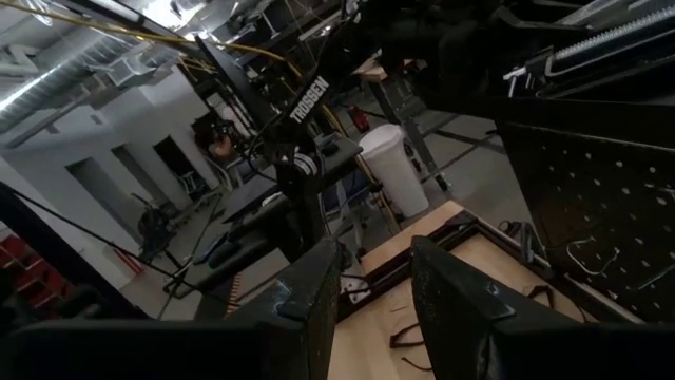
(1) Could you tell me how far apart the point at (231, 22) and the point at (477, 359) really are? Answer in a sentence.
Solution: I'd say 5.74 m.
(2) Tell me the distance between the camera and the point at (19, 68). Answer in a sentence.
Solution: That's 3.88 m.
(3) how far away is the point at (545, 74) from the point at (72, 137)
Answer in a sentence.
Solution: I'd say 6.96 m.
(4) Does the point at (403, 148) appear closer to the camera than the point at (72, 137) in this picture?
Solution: yes
